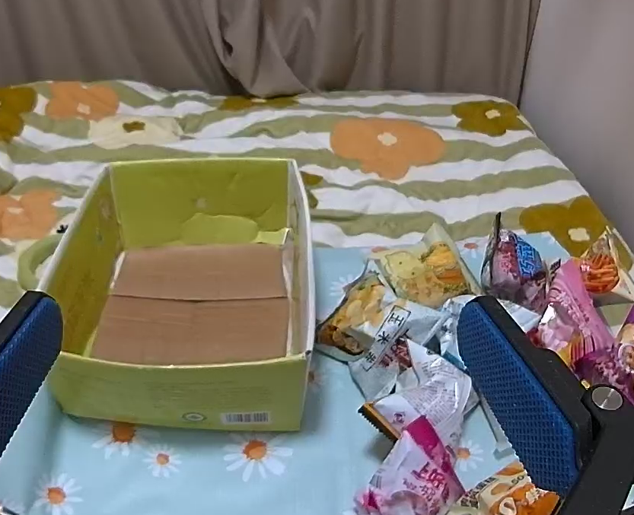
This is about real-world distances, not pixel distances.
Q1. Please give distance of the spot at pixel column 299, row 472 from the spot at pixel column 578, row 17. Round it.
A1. 133 cm

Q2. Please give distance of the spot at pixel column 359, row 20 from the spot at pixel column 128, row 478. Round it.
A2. 144 cm

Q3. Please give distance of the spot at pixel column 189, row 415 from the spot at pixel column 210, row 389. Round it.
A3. 5 cm

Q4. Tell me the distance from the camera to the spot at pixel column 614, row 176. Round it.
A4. 105 cm

